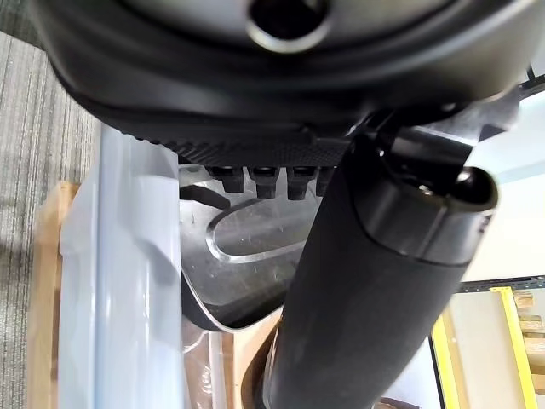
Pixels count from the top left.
which farther the surface at x=135, y=135 or the surface at x=117, y=297:
surface at x=117, y=297
the surface at x=88, y=364 rearward offset from the surface at x=314, y=324 (cm):
6
the surface at x=118, y=195 distance to camera (cm):
14
the surface at x=401, y=51 z-depth (cm):
4
measured depth of the surface at x=5, y=210 (cm):
45
straight-line distance the surface at x=88, y=364 to the surface at x=135, y=135 (cm):
13
distance between the surface at x=5, y=210 and the surface at x=401, y=51 (cm):
65
